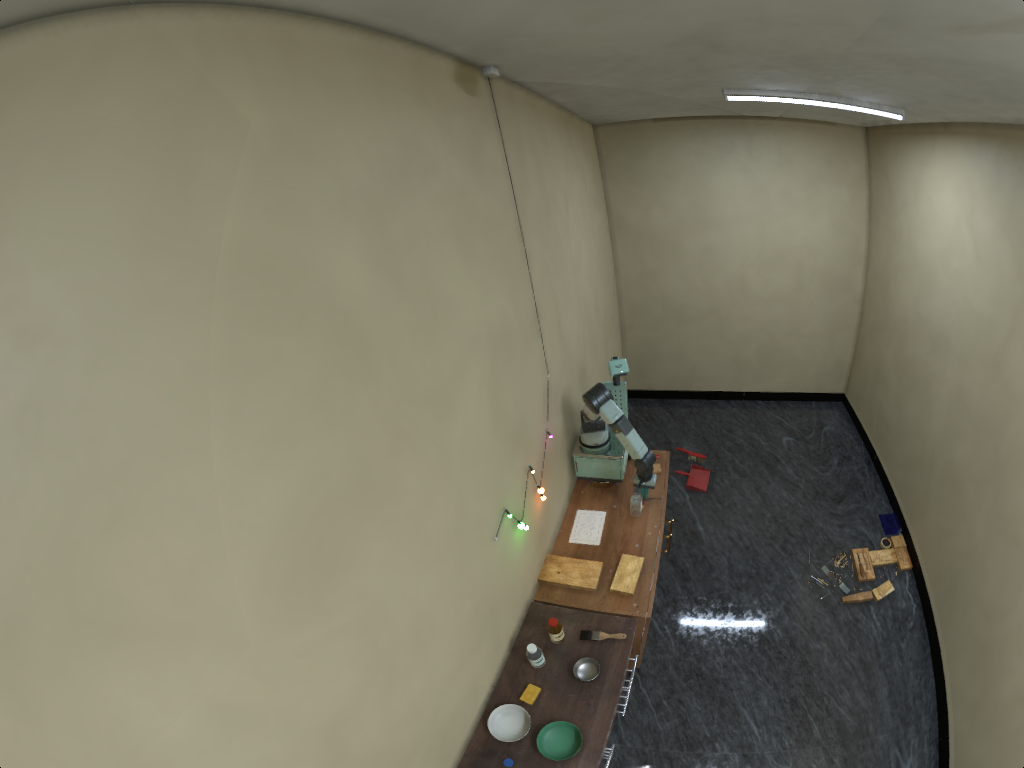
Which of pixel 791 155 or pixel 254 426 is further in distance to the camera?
pixel 791 155

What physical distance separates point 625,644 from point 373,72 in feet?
6.12

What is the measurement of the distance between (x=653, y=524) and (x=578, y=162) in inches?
85.14

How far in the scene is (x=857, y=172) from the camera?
1972 mm

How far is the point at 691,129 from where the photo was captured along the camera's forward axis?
244.0 centimetres

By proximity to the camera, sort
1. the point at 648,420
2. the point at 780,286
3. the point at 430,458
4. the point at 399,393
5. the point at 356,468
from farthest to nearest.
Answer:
the point at 648,420 > the point at 780,286 > the point at 430,458 > the point at 399,393 > the point at 356,468

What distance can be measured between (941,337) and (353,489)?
3.18 meters

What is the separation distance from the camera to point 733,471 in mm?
2768

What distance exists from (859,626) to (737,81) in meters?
3.10

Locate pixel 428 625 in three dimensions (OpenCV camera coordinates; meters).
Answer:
(-0.203, 0.589, 0.797)

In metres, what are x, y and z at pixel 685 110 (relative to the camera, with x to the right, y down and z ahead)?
(1.270, -2.002, 2.122)

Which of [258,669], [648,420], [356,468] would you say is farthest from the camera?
[648,420]

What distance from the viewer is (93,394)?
232mm

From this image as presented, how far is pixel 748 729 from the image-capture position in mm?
1134

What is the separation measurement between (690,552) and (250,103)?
2927mm

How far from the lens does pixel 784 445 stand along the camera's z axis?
2.83 meters

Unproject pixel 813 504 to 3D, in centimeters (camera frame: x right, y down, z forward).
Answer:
(230.9, 92.3, 221.6)

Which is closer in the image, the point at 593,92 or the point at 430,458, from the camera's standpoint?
the point at 430,458

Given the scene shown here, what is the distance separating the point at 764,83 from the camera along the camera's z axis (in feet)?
3.86

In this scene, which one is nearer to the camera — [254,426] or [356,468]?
[254,426]

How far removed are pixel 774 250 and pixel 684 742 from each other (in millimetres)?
3620

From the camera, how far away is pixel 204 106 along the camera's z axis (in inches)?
11.66

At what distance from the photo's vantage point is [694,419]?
3461mm
